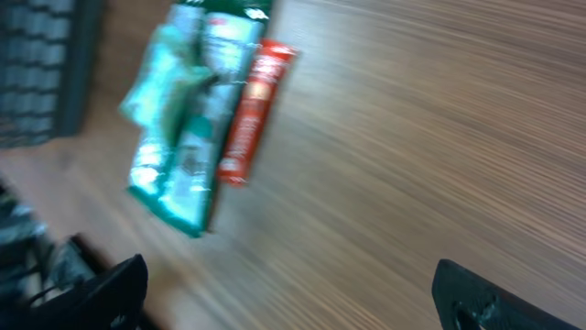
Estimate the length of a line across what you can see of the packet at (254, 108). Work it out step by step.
True size ≈ 15.4 cm
Edges: (226, 181), (281, 43)
Size in the image = √((281 - 226)² + (181 - 43)²) = 149 px
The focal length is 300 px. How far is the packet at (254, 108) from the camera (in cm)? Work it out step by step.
Depth = focal length × true size / size in the image = 300 × 15.4 / 149 = 31.0 cm
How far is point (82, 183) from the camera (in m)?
0.494
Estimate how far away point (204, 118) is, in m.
0.329
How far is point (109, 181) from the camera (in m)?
0.456
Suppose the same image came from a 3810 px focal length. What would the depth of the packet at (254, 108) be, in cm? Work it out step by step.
Depth = focal length × true size / size in the image = 3810 × 15.4 / 149 = 393.8 cm
